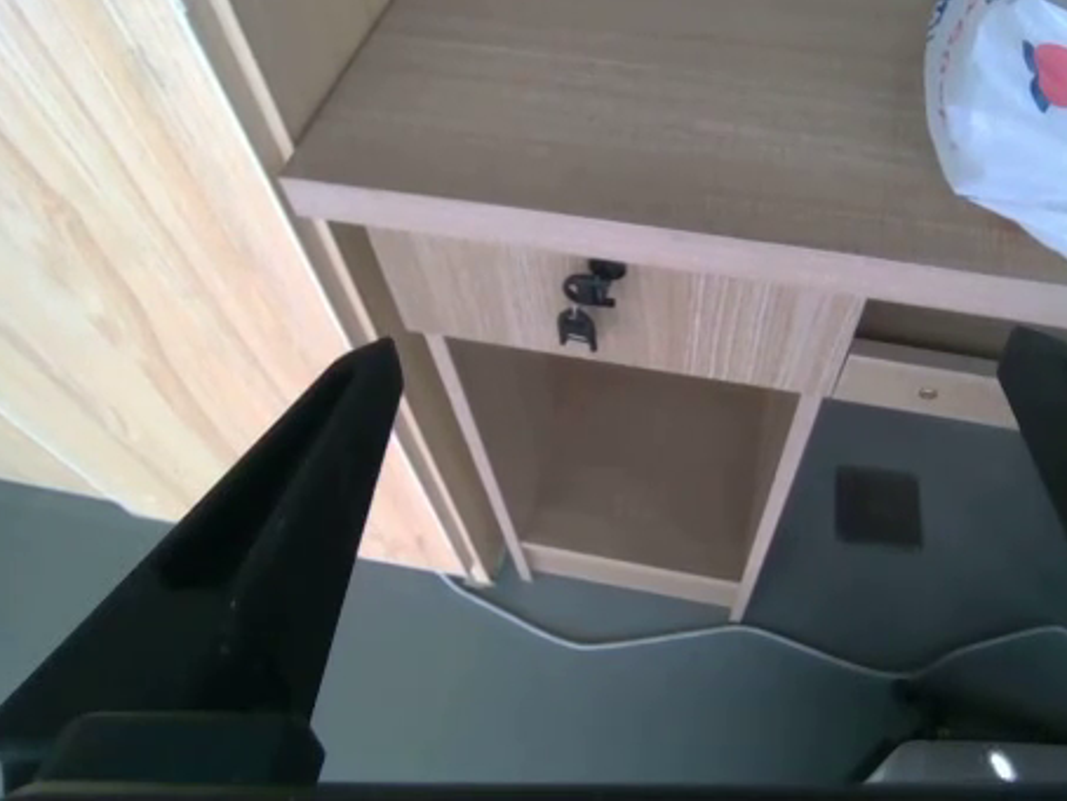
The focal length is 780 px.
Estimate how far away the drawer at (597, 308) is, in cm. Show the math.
Physical span ≈ 29.2 cm
Edge pixels: (386, 275), (844, 347)
Span in the image = √((844 - 386)² + (347 - 275)²) = 464 px
Distance from the camera = focal length · physical span / span in the image = 780 · 29.2 / 464 = 49.1 cm
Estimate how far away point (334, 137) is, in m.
0.437
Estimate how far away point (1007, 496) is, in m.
1.104
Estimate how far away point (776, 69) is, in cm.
47.0
